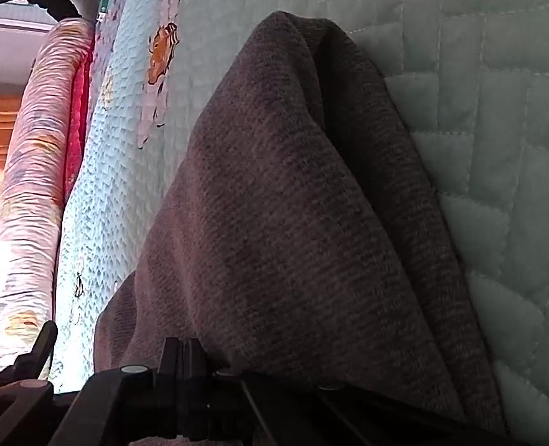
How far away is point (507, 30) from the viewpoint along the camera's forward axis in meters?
0.091

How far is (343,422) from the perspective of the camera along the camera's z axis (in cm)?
7.6

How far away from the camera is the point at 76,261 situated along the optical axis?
2.948 feet

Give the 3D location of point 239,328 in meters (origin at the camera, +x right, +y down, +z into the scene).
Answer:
(-0.009, 0.027, 0.117)

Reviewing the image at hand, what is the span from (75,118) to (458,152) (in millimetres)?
1503

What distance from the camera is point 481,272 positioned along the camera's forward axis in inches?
3.77

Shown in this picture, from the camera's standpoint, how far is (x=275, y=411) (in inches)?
3.18

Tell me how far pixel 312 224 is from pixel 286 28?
0.208ft

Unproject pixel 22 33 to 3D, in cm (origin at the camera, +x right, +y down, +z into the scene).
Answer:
(-141.3, -113.2, 225.3)

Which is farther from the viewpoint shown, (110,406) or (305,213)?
(305,213)

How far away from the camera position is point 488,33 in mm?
97

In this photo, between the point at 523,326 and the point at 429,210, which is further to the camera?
the point at 429,210

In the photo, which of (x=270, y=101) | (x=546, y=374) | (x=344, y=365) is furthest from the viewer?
(x=270, y=101)

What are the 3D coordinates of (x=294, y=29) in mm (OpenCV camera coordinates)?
(8, -58, 132)

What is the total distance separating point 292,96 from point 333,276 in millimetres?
49

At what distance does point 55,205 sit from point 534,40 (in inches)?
51.25

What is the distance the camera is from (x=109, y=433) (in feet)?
0.225

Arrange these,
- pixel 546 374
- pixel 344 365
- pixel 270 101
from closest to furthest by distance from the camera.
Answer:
pixel 546 374
pixel 344 365
pixel 270 101

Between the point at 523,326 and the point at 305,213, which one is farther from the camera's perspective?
the point at 305,213

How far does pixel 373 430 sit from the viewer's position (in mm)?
72

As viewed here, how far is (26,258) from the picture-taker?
42.08 inches

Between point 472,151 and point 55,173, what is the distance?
1.341m

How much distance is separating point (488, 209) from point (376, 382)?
45 mm
